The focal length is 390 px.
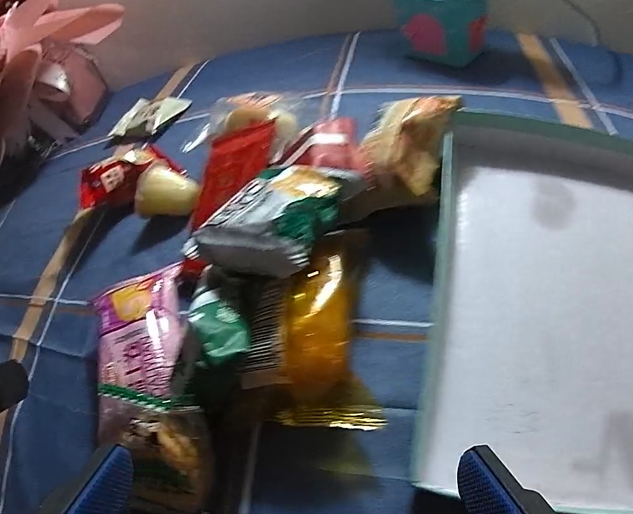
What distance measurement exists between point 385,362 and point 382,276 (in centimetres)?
5.2

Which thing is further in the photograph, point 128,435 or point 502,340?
point 502,340

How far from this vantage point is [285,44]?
45.4 centimetres

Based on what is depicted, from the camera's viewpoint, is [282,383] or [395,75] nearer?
[282,383]

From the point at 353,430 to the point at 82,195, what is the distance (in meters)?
0.280

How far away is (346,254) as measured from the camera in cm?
20.1

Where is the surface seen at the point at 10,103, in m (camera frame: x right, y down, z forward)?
(-0.345, -0.202, 0.333)

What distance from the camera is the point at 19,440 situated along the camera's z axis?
8.06 inches

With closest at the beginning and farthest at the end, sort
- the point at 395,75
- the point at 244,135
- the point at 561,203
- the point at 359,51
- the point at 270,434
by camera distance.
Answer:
1. the point at 270,434
2. the point at 561,203
3. the point at 244,135
4. the point at 395,75
5. the point at 359,51

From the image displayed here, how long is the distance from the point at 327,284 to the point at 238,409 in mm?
73

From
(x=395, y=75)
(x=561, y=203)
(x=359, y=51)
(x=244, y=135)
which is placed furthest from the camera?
(x=359, y=51)

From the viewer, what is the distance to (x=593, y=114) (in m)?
0.269

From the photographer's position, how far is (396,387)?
0.179 meters

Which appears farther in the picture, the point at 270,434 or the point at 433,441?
the point at 270,434

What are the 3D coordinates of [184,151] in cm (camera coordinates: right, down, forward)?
(-12.1, -10.3, 35.0)

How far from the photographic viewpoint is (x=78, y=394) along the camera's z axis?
0.217 metres

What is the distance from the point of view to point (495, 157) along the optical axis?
0.251 m

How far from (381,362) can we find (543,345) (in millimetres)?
86

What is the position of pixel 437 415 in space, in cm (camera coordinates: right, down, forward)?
(5.7, 7.1, 16.5)

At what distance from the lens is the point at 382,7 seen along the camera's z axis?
0.403 m

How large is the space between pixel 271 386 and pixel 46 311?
0.774 ft

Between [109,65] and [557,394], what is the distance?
66.6cm

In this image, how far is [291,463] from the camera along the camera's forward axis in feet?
0.550
